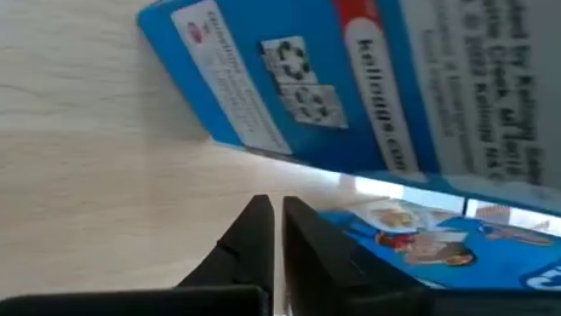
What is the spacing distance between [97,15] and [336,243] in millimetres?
105

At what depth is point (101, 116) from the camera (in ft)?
0.42

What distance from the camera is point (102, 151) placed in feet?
0.42

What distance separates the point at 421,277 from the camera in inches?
4.54

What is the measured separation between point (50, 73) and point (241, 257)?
0.297ft

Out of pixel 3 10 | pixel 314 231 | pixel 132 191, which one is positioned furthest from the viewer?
pixel 132 191

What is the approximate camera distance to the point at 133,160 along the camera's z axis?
13.6cm

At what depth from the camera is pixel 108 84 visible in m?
0.13

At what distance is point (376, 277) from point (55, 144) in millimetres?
105

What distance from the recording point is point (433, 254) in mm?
129

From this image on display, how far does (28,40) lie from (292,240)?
97mm

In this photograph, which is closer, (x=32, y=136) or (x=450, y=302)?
(x=450, y=302)

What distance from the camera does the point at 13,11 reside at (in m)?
0.11

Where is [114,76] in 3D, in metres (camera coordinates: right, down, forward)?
(-0.057, -0.028, 0.128)

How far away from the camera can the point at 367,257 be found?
0.234ft

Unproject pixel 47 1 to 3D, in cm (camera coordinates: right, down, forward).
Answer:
(-7.1, -4.8, 11.2)

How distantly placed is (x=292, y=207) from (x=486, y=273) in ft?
0.20

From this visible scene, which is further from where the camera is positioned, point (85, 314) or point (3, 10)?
point (3, 10)

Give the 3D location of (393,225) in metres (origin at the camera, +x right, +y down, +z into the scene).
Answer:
(0.042, 0.025, 0.151)

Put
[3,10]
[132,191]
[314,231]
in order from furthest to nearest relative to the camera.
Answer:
1. [132,191]
2. [3,10]
3. [314,231]

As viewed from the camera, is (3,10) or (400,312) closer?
(400,312)

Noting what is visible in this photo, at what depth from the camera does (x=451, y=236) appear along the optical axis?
0.465 ft

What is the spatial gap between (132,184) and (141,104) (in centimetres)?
2.9
